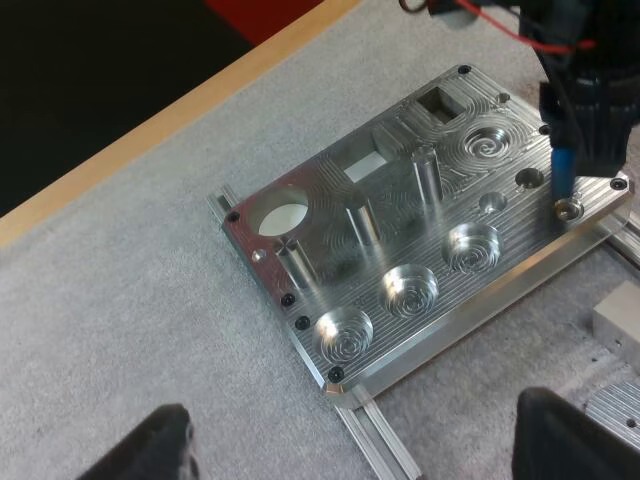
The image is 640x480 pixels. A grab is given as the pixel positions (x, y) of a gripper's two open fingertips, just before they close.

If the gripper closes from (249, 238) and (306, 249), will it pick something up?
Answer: No

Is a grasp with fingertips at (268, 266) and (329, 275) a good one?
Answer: Yes

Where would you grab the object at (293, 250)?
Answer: [[288, 291], [308, 249]]

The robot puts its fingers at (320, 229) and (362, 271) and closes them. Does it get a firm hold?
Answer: No

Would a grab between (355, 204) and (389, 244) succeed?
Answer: Yes

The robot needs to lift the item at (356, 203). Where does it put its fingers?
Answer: [[340, 237], [392, 218]]

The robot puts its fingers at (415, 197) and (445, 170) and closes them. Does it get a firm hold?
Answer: Yes

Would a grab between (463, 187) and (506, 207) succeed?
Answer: No

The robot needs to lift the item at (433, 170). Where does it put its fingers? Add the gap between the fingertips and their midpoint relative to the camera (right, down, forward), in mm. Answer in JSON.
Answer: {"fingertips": [[402, 189], [455, 177]], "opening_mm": 37, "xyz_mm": [68, -47, 425]}

